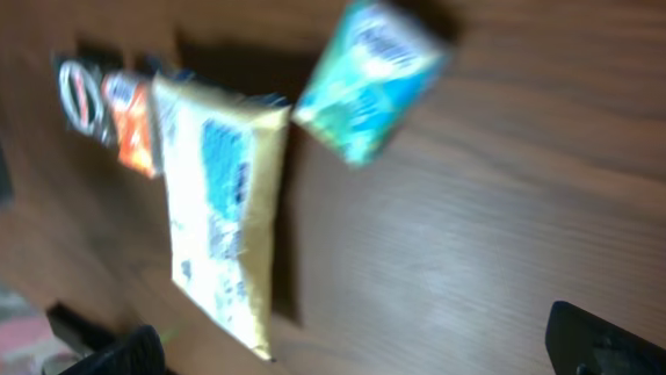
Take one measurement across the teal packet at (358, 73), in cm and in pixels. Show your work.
Physical size: about 4.9 cm
Edge pixels: (327, 49), (405, 110)
Apparent size = sqrt((405 - 327)^2 + (110 - 49)^2) = 99 px
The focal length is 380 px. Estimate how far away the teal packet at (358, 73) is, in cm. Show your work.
Distance = focal length * physical size / apparent size = 380 * 4.9 / 99 = 18.8 cm
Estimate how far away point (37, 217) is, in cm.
51.4
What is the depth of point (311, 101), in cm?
19.7
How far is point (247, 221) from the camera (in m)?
0.245
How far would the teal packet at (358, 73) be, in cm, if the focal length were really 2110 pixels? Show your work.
Distance = focal length * physical size / apparent size = 2110 * 4.9 / 99 = 104.4 cm
